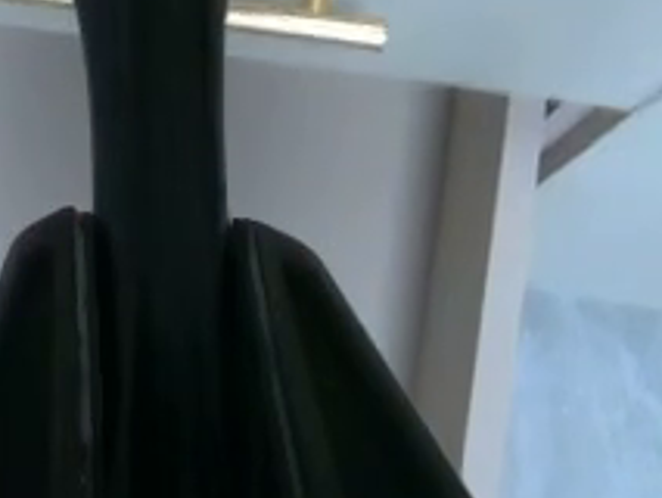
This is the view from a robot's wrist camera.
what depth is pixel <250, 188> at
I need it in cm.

Around 67.8cm

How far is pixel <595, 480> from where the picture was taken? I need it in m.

Around 1.038m

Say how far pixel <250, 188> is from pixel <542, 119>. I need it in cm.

Around 20.3cm

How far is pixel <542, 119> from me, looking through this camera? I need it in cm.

Around 55.1cm

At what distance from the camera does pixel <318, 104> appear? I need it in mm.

Around 693mm

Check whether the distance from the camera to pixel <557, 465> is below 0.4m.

No

